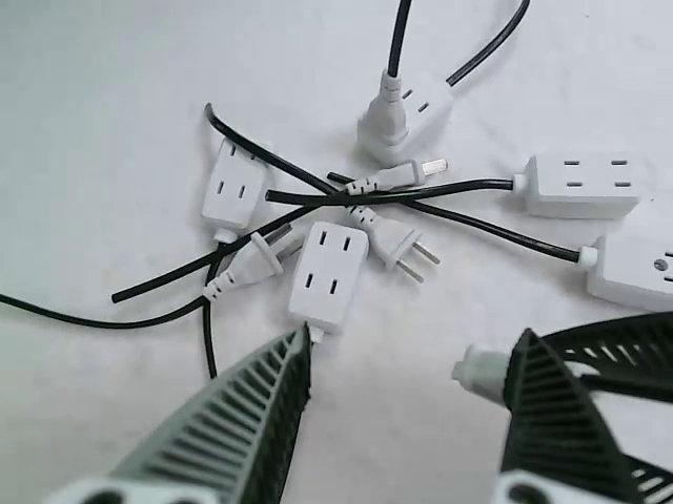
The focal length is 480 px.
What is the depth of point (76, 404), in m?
0.209
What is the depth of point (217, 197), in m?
0.226
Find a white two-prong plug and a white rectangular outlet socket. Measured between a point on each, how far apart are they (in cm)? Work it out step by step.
White two-prong plug: at (256, 263), depth ≈ 21.4 cm
White rectangular outlet socket: at (632, 273), depth ≈ 19.6 cm
Difference across the image ≈ 15.7 cm
Depth difference = 21.4 - 19.6 = 1.8 cm
Distance = √(difference across the image² + depth difference²) = √(15.7² + 1.8²) = 15.8 cm
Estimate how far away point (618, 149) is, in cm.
22.1
